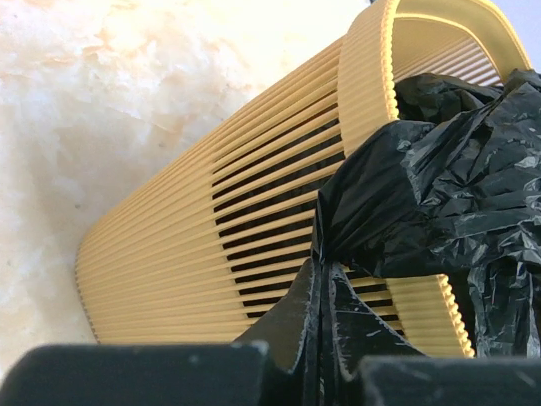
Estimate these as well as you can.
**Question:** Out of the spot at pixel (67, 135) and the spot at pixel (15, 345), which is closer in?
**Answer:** spot at pixel (15, 345)

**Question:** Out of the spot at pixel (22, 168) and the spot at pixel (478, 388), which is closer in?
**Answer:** spot at pixel (478, 388)

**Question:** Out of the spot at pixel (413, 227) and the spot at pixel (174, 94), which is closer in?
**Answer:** spot at pixel (413, 227)

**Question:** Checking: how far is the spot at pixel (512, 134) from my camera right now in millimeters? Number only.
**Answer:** 145

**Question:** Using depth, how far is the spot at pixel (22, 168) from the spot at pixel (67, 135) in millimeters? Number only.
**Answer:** 45

